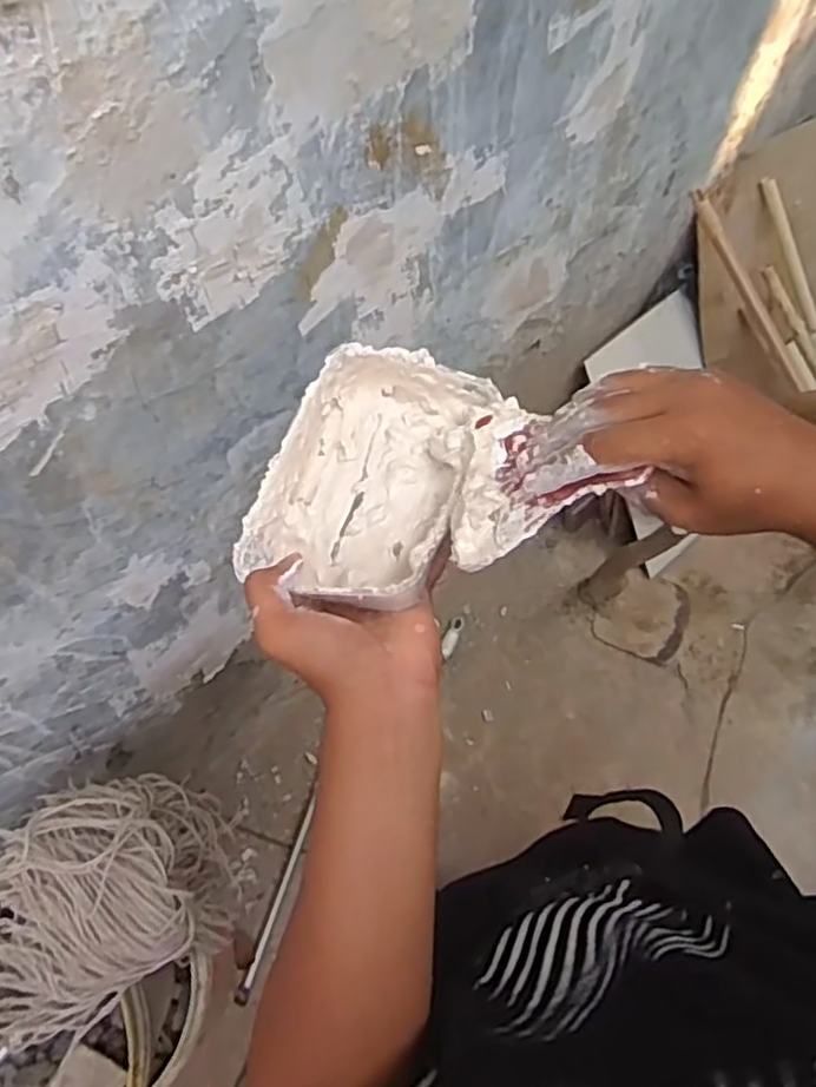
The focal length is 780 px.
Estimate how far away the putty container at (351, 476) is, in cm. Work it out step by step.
Endpoints: (424, 350), (308, 597)
Physical size ≈ 16.6 cm
Size in pixels = √((424 - 308)² + (597 - 350)²) = 273 px
Distance from the camera = focal length · physical size / size in pixels = 780 · 16.6 / 273 = 47.4 cm
